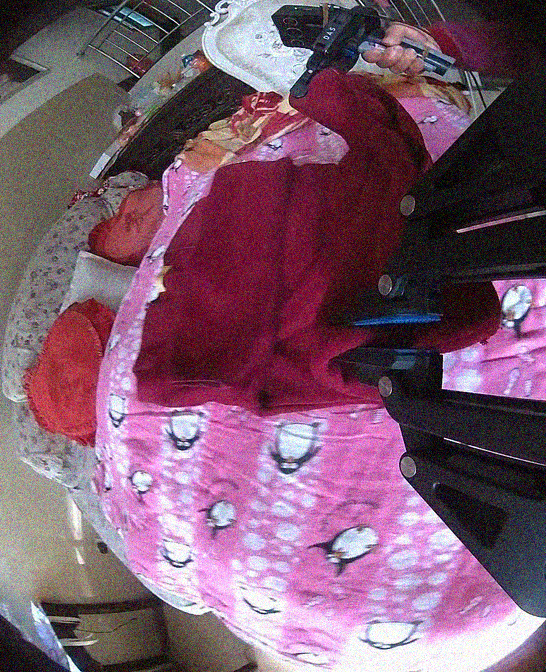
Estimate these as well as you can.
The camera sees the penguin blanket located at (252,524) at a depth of 0.207 metres.
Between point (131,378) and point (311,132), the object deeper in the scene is point (311,132).
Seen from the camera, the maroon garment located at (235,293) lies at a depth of 0.302 metres.
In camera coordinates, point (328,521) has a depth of 0.183 metres.
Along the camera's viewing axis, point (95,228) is 0.802 metres out.
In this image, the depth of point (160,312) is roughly 0.340 metres.
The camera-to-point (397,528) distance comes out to 0.151 metres.
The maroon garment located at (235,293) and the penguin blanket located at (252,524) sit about 0.256 metres from each other.
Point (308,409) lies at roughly 0.239 metres from the camera.
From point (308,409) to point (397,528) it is 0.141 metres.
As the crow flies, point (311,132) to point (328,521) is 0.669 metres.
